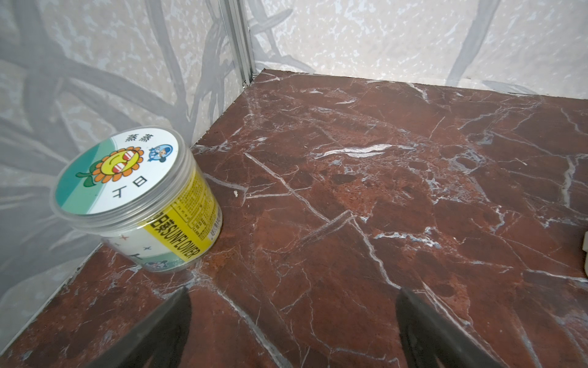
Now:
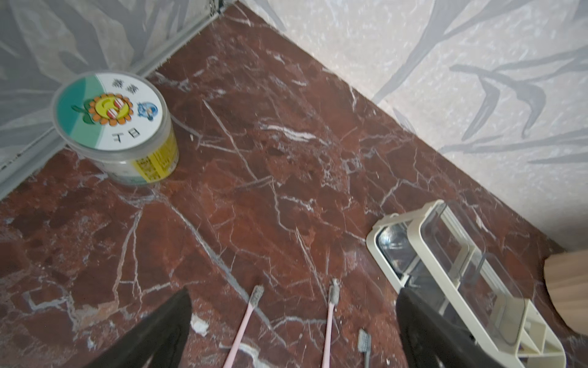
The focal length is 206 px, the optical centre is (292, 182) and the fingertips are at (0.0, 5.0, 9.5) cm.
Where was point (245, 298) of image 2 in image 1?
out of view
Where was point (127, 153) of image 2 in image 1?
[130, 210]
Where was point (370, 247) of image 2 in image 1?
out of view
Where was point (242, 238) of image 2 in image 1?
[333, 323]
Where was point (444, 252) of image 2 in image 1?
out of view
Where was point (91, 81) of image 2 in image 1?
[105, 144]
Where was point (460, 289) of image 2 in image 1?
out of view
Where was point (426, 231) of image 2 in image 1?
out of view
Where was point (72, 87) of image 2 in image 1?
[83, 156]
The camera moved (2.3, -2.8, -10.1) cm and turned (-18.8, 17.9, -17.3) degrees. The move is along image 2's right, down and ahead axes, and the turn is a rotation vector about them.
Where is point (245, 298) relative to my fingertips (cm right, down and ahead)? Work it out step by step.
Same point in image 1: out of view, so can't triangulate
Depth: about 25.1 cm
Right of the camera: about -5.8 cm
Down from the camera: about 13.2 cm
From the fingertips = (right, down, depth) - fingertips = (-5.8, 13.2, 25.1) - (0.0, 5.0, 9.5) = (-5.8, 8.2, 15.6) cm
Between the fingers? no
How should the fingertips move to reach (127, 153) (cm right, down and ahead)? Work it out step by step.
Same point in image 1: (130, 210)
Lens distortion: small
With the camera's turn undone = (130, 210) rotated by (18.8, -17.9, 17.3) degrees = (-21, 51)
Parallax in x = -21 - 127 = -148 px
Pixels from centre = -21 - 292 = -313 px
Depth = (focal length * move right - pixels from centre * move ahead) / parallax = (206 * 2.3 - (-313) * (-10.1)) / (-148) = (473.8 - 3161.3) / (-148) = -2687.5 / (-148) = 18.2 cm
Right of the camera = (x - centre x) * depth / focal length = (127 - 292) * 18.2 / 206 = -14.6 cm
Down from the camera = (y - centre y) * depth / focal length = (153 - 182) * 18.2 / 206 = -2.6 cm
From the fingertips = (right, down, depth) - fingertips = (-14.6, -2.6, 18.2) - (0.0, 5.0, 9.5) = (-14.6, -7.6, 8.7) cm
Between the fingers? no
